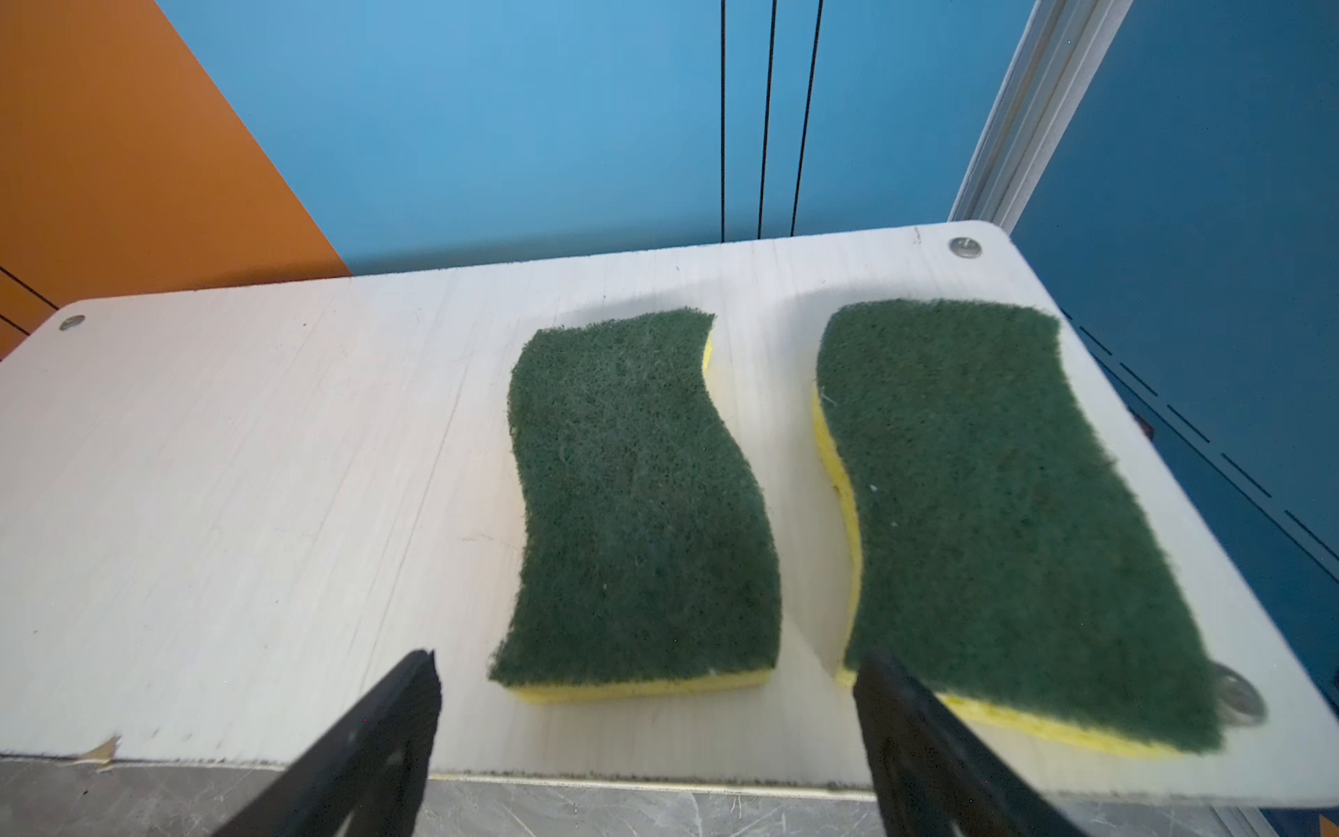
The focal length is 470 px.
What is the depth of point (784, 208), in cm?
44.6
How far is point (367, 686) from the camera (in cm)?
13.2
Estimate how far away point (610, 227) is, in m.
0.417
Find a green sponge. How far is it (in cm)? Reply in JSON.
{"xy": [648, 600], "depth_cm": 11.4}
